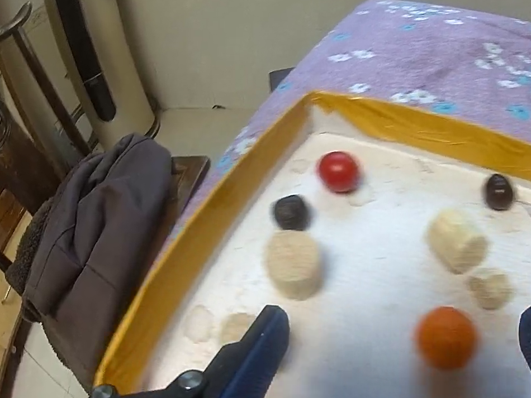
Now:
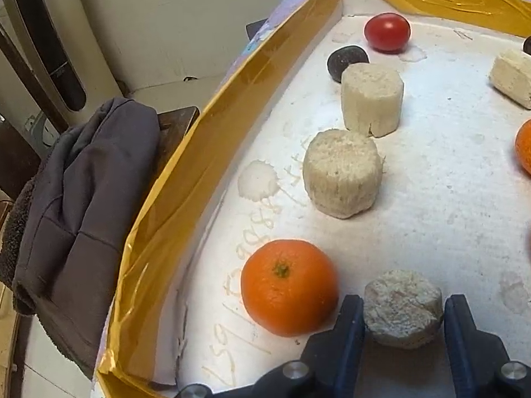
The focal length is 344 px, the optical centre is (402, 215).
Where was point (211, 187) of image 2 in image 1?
[161, 329]
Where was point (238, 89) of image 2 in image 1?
[181, 250]
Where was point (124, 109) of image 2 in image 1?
[141, 148]
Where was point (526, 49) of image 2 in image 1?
[483, 193]
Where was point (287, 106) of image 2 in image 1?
[232, 251]
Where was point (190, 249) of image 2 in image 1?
[145, 372]
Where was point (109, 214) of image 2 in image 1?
[114, 255]
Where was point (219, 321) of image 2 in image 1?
out of view
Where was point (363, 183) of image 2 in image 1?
hidden
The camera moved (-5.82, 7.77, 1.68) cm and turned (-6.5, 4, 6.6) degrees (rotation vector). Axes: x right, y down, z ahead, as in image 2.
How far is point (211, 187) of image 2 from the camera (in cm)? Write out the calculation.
Match in image 1: (161, 329)
Lens distortion: too large to triangulate
Depth by eye ≈ 13.8 cm
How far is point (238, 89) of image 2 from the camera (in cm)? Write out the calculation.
Match in image 1: (181, 250)
Lens distortion: too large to triangulate
Depth by eye ≈ 14.5 cm
